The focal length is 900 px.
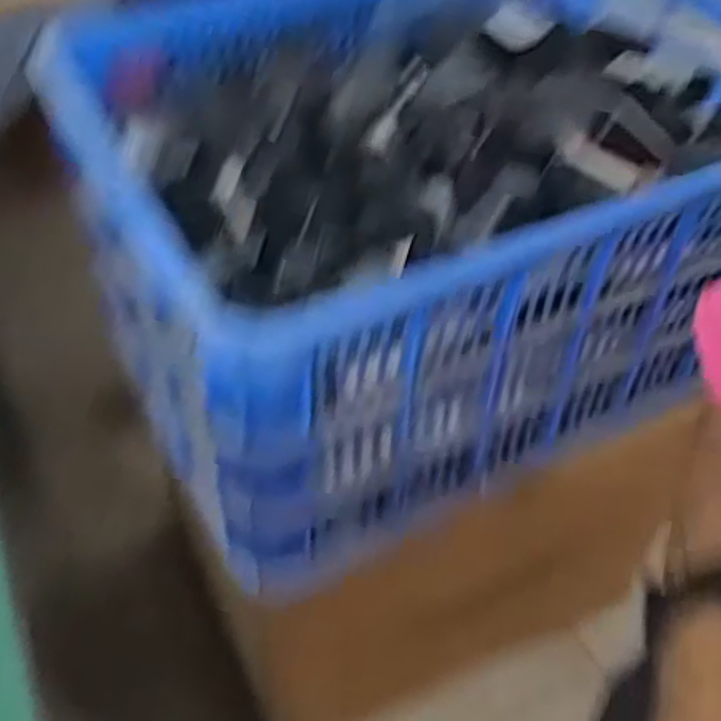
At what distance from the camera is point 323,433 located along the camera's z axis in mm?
608

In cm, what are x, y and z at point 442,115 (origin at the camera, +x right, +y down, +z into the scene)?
(6.9, -20.7, 75.0)

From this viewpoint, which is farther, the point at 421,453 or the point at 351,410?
the point at 421,453

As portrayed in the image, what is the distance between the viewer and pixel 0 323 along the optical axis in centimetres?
107.0

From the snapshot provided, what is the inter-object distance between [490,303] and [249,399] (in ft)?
0.600

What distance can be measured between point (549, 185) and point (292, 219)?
20.2 centimetres

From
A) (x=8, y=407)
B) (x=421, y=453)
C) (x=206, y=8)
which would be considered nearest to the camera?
(x=421, y=453)

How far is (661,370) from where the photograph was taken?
831 mm

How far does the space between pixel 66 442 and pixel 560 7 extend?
0.800 m

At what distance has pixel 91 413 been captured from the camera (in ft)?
3.882

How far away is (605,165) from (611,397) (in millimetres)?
211

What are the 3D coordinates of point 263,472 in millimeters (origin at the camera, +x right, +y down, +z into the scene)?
(-65, 74, 609)

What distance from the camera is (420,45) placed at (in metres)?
0.880

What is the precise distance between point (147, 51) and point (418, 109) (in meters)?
0.245

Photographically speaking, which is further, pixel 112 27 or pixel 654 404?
pixel 654 404

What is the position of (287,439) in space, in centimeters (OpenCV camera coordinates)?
(-4.8, 5.1, 59.5)

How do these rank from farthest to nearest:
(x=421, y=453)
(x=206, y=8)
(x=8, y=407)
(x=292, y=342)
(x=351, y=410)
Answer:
(x=8, y=407)
(x=206, y=8)
(x=421, y=453)
(x=351, y=410)
(x=292, y=342)

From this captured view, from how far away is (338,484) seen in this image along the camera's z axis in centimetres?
66.3

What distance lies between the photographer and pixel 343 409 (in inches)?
24.04

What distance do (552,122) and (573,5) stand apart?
8.17 inches

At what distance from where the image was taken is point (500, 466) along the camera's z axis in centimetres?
78.2

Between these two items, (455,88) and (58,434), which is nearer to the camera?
(455,88)

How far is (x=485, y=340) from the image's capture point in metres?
0.641
